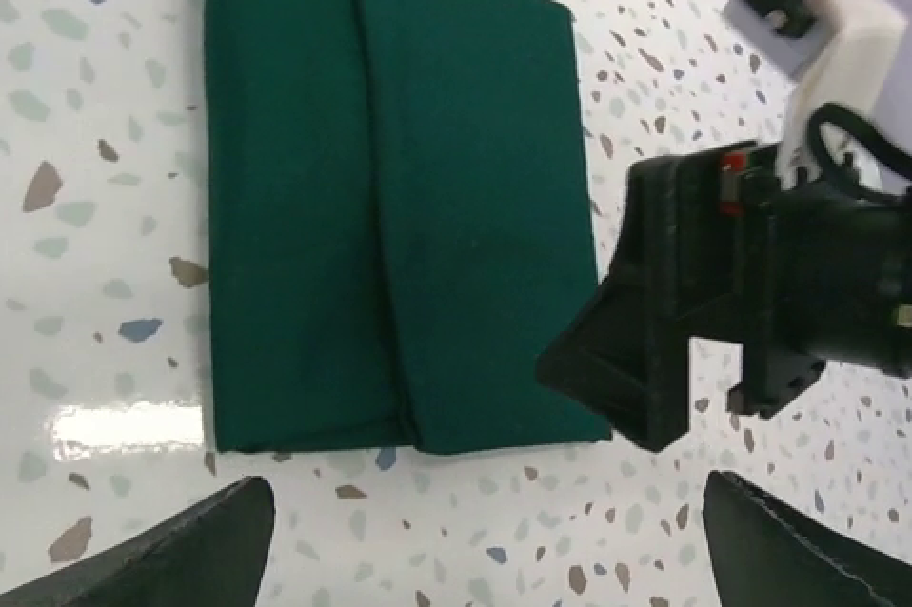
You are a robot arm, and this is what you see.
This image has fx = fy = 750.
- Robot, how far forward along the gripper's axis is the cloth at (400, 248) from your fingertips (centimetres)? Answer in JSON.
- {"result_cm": 24.7}
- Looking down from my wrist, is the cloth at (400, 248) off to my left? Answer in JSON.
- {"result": true}
